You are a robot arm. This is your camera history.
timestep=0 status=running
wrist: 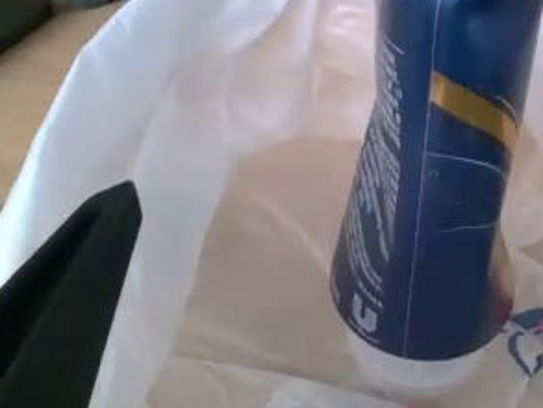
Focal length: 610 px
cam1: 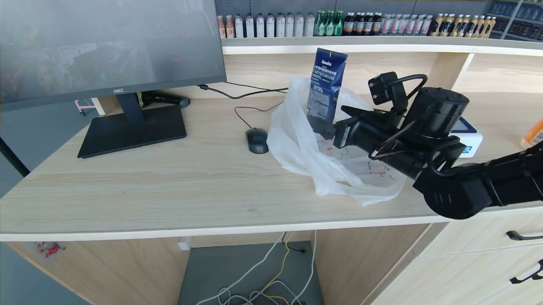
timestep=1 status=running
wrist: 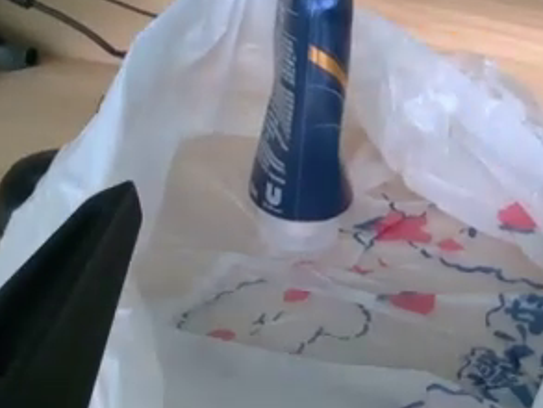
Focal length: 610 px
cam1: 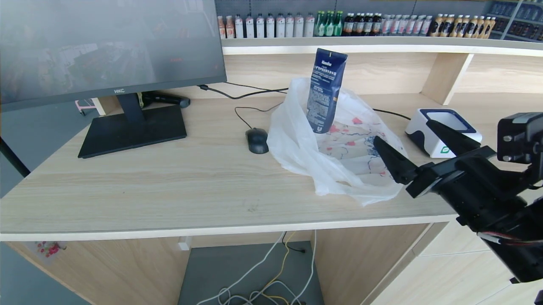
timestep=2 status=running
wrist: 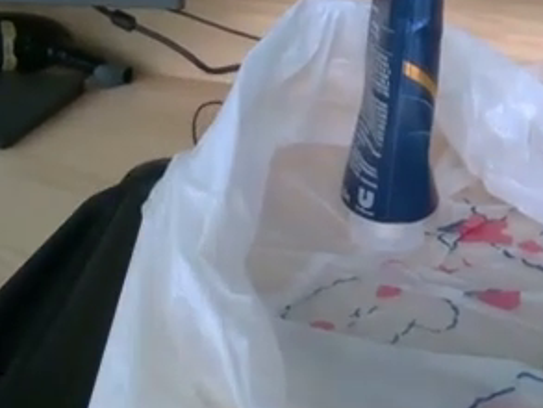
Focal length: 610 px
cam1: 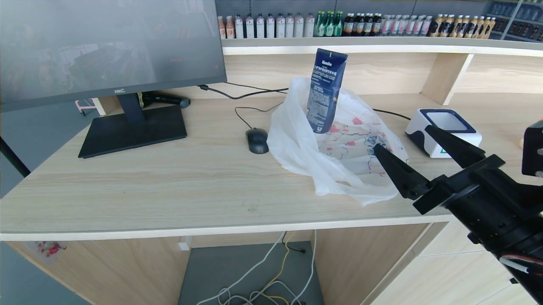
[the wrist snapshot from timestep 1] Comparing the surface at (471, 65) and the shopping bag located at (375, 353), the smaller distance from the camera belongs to the shopping bag located at (375, 353).
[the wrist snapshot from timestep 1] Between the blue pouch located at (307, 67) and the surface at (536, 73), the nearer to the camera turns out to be the blue pouch located at (307, 67).
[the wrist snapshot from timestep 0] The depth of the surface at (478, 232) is 0.134 meters.
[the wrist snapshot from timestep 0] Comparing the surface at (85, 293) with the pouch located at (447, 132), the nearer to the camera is the surface at (85, 293).
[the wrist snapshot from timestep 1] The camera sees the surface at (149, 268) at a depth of 0.312 meters.
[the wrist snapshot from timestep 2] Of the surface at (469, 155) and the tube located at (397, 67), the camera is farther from the surface at (469, 155).
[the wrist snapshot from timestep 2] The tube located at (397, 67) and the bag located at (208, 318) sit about 0.149 meters from each other.
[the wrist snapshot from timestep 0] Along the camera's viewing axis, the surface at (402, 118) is 0.123 meters out.
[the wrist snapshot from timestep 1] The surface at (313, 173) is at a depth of 0.298 meters.
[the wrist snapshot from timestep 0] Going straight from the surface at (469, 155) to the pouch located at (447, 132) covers 0.007 meters.
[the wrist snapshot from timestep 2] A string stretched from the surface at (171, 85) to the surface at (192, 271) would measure 0.441 meters.
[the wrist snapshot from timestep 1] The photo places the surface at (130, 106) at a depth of 0.265 meters.
